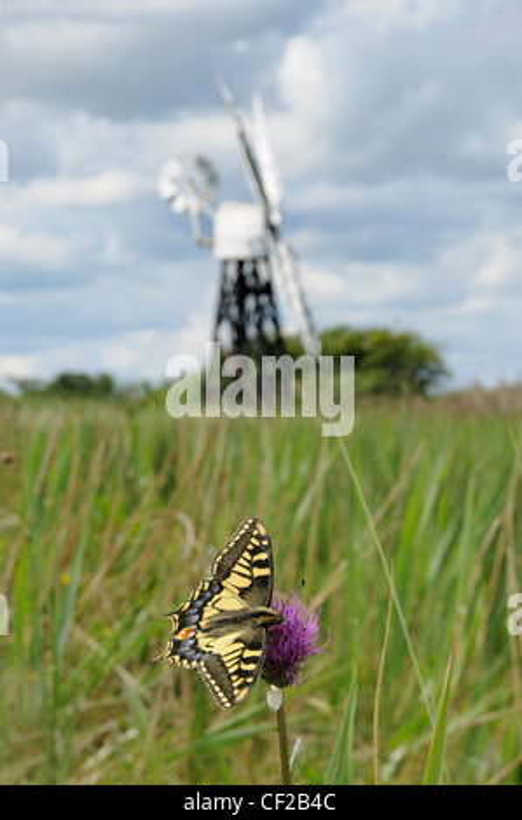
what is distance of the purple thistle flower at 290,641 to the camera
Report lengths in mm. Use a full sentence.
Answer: The purple thistle flower at 290,641 is at a depth of 511 mm.
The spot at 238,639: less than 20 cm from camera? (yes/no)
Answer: No
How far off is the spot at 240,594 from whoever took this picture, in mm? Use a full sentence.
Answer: The spot at 240,594 appears at a camera distance of 524 mm.
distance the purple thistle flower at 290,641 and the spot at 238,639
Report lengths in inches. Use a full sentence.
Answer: Measured point to point, the purple thistle flower at 290,641 and the spot at 238,639 are 0.8 in apart.
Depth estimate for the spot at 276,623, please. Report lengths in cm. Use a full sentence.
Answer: From the viewpoint of this photo, the spot at 276,623 is 49.2 cm away.
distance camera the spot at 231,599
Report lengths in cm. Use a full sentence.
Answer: The spot at 231,599 sits 51.9 cm from the camera.
